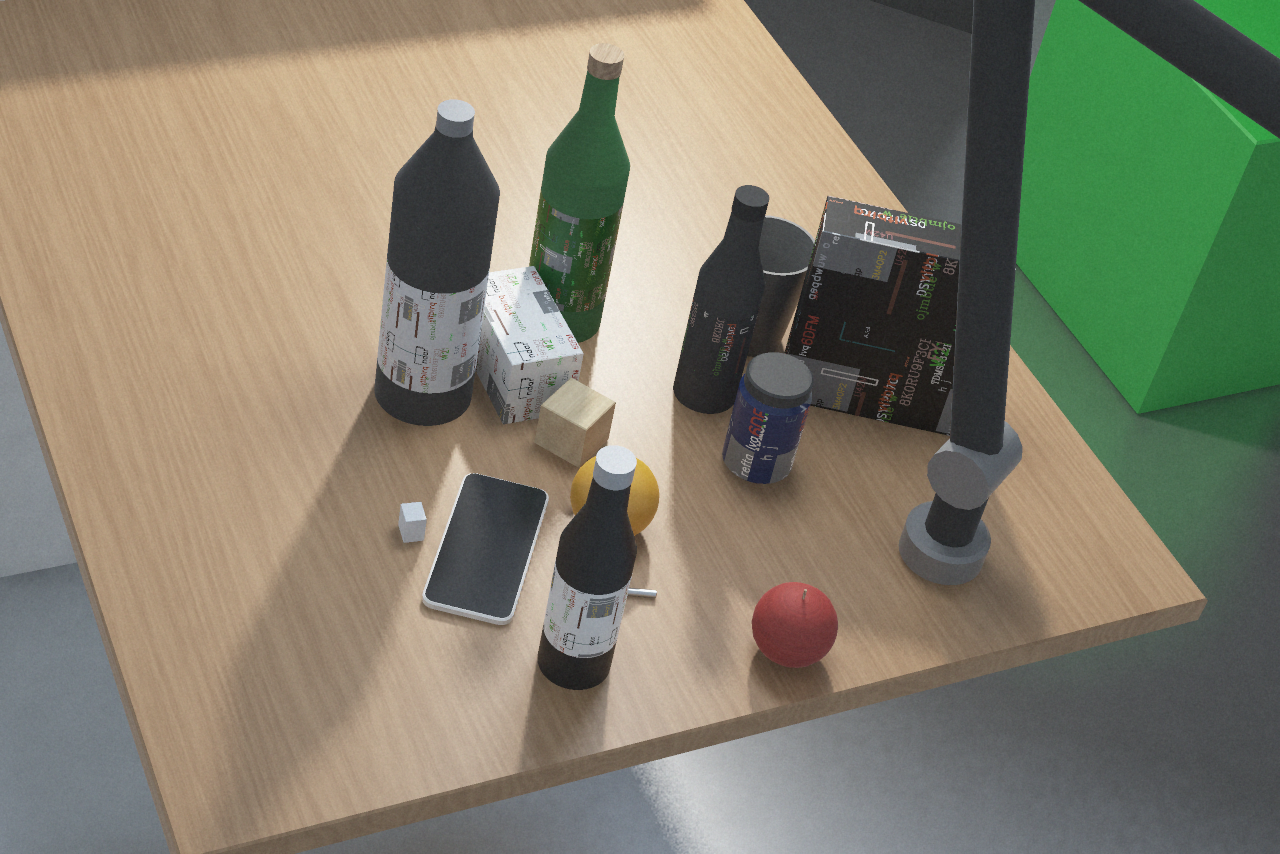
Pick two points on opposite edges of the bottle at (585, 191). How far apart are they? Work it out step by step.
Physical size ≈ 7.4 cm
Edges: (542, 184), (624, 198)
Size in the image = sqrt((624 - 542)^2 + (198 - 184)^2) = 83 px
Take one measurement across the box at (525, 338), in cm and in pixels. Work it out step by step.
Physical size ≈ 9.1 cm
Edges: (476, 364), (563, 319)
Size in the image = sqrt((563 - 476)^2 + (364 - 319)^2) = 98 px
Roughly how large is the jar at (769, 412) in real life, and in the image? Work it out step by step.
Physical size ≈ 11.8 cm
Edges: (751, 481), (785, 354)
Size in the image = sqrt((785 - 751)^2 + (481 - 354)^2) = 131 px
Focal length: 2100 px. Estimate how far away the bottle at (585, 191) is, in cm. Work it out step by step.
Depth = focal length * physical size / size in the image = 2100 * 7.4 / 83 = 187.2 cm
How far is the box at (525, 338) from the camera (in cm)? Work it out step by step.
Depth = focal length * physical size / size in the image = 2100 * 9.1 / 98 = 195.0 cm
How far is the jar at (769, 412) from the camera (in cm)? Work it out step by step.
Depth = focal length * physical size / size in the image = 2100 * 11.8 / 131 = 189.2 cm
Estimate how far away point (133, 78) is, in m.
2.172
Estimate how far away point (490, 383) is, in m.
1.899
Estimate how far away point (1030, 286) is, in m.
3.653
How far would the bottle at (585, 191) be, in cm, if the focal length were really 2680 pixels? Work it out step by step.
Depth = focal length * physical size / size in the image = 2680 * 7.4 / 83 = 238.9 cm
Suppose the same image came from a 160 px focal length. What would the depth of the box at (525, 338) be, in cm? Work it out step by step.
Depth = focal length * physical size / size in the image = 160 * 9.1 / 98 = 14.9 cm
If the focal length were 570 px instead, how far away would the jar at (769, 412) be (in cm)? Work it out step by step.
Depth = focal length * physical size / size in the image = 570 * 11.8 / 131 = 51.3 cm
